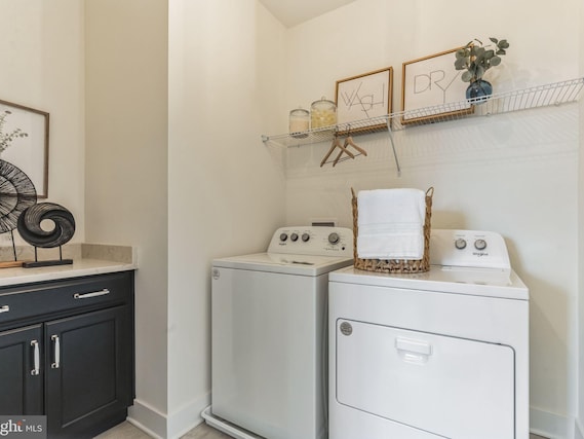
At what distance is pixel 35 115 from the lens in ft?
5.71

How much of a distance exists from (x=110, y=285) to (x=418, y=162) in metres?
1.83

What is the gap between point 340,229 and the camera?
1777mm

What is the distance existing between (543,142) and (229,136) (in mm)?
1707

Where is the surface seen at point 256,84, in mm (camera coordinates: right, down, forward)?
(-245, -934, 2061)

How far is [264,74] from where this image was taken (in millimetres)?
2151

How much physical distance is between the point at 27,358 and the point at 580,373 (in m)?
2.45

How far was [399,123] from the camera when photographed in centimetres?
181

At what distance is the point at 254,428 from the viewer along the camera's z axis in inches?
57.7

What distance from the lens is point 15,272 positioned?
4.31 ft

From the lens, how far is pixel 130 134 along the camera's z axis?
5.39 ft

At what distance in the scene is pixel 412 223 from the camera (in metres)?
1.27

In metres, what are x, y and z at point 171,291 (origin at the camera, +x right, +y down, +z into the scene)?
(-0.59, 0.36, 1.49)

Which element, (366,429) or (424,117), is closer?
(366,429)

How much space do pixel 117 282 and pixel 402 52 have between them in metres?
2.12

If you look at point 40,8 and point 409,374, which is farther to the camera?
point 40,8

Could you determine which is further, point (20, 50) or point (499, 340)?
point (20, 50)

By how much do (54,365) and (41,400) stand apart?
5.4 inches

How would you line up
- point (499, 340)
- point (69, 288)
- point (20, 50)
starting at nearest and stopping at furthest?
point (499, 340) → point (69, 288) → point (20, 50)

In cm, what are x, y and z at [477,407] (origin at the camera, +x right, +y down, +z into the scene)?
(63, 64, 97)

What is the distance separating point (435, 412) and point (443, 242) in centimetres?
78

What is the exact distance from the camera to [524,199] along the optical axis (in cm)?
147

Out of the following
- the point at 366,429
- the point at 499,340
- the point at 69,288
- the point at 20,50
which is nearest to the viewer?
the point at 499,340
